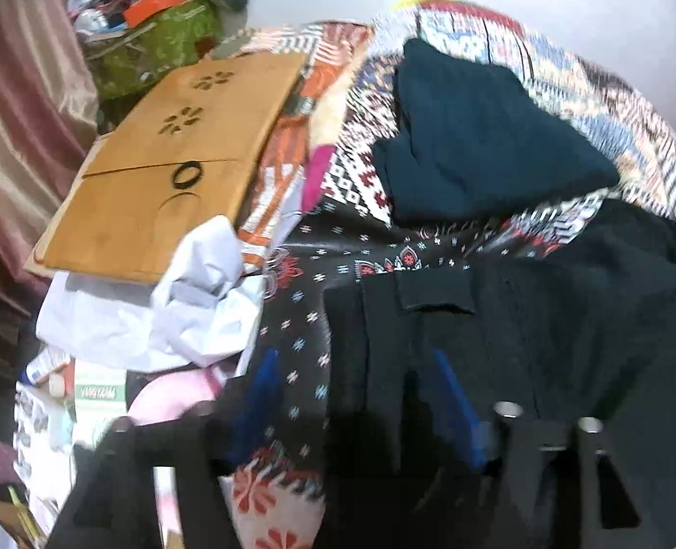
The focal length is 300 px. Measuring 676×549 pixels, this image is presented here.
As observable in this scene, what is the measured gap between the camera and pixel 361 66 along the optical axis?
1.343 ft

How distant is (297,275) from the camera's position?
7.91 inches

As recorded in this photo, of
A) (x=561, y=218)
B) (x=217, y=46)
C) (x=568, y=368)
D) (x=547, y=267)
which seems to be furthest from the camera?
(x=217, y=46)

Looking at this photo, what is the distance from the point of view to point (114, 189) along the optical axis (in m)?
0.32

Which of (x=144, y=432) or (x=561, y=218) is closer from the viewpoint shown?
(x=144, y=432)

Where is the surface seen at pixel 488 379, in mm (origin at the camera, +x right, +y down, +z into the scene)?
(77, 55, 135)

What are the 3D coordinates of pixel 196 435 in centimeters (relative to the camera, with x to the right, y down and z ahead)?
(-3.7, 4.1, 6.2)

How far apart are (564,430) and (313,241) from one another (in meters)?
0.20

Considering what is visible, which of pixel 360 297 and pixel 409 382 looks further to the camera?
pixel 360 297

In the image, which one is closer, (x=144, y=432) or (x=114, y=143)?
(x=144, y=432)

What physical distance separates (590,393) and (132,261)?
1.302ft

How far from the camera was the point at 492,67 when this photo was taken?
343 mm

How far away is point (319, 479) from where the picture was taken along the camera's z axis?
0.14 m

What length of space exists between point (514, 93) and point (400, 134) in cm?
21.6

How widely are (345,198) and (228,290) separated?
5.57 inches

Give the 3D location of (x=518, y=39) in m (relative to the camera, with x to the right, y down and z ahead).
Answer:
(0.356, -0.478, 0.382)

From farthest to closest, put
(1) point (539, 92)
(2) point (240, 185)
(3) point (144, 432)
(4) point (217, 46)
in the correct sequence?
(4) point (217, 46) → (1) point (539, 92) → (2) point (240, 185) → (3) point (144, 432)

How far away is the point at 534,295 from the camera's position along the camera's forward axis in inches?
6.02

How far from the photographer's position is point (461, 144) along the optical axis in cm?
26.4

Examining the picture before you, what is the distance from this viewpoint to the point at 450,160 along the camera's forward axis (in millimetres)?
254

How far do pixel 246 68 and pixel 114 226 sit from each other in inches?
15.00

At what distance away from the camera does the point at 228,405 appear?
0.243 ft

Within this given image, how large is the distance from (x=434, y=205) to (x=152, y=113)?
19.74 inches
